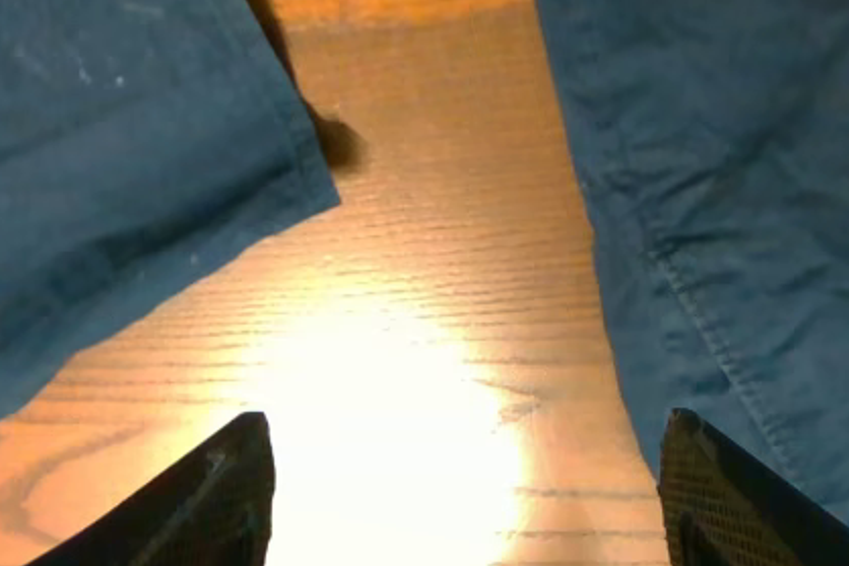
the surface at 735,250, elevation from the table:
20 millimetres
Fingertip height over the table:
214 millimetres
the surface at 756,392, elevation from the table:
27 millimetres
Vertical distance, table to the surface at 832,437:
28 millimetres
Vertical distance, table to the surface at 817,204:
23 millimetres
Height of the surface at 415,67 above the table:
0 millimetres
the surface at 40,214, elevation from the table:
0 millimetres
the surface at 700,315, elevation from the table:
20 millimetres
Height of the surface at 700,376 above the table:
23 millimetres
